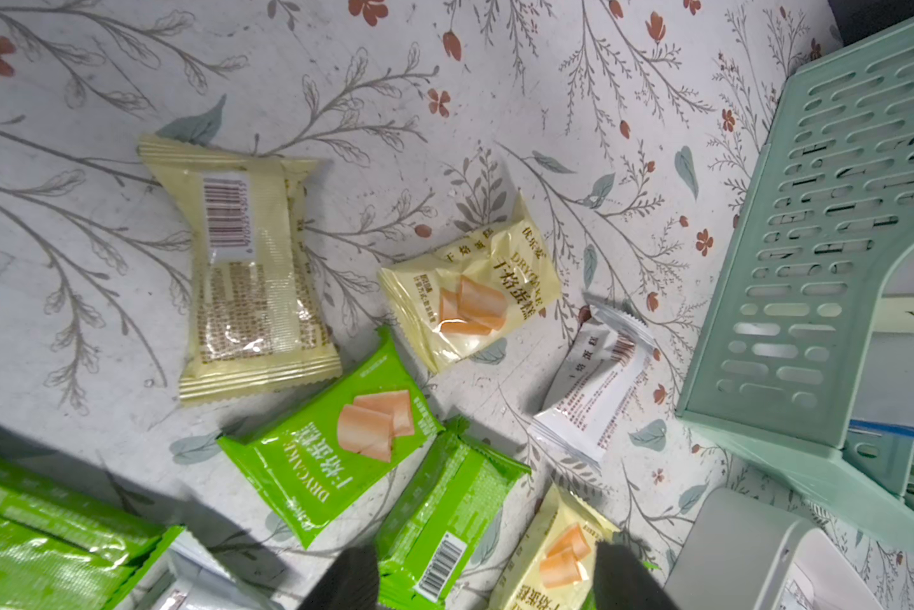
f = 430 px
**Question:** how far ahead of the gripper tips is the pale yellow packet at (537,600) along its axis
Answer in centimetres.
**Answer:** 7.2 centimeters

**Question:** Across and up/down, how far is the pale yellow packet at (537,600) from where the TCP is pointing, in centimetres?
**Answer:** right by 3.0 centimeters / down by 12.5 centimeters

